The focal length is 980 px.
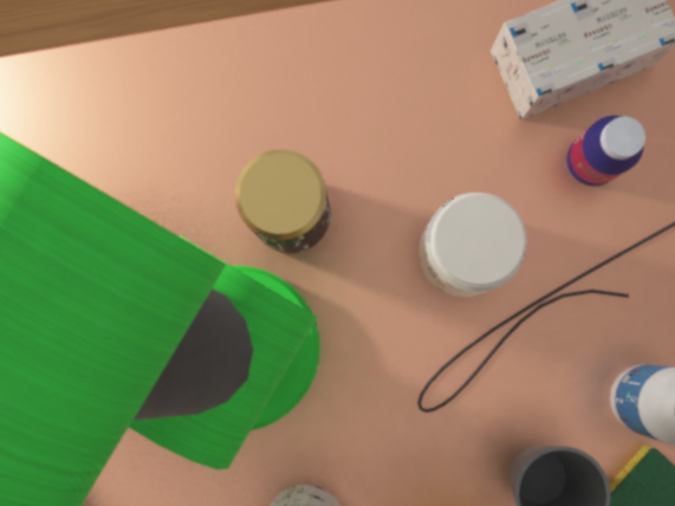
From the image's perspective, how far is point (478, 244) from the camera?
70.4 centimetres

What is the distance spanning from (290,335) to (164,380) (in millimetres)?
179

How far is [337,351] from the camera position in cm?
81.1

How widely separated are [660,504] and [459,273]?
25.8cm

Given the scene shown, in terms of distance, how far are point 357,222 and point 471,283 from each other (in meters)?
0.150

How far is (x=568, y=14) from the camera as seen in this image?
0.754 meters

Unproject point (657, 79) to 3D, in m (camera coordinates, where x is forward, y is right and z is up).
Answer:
(0.826, 0.272, 0.147)

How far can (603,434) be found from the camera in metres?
0.801

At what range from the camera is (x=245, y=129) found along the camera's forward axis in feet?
2.718

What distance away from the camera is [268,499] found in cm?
80.2

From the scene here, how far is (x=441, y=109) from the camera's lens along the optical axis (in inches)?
32.56

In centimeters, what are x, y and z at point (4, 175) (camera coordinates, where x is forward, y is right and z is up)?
(32.1, -10.9, 2.5)

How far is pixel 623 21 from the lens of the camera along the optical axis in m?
0.753
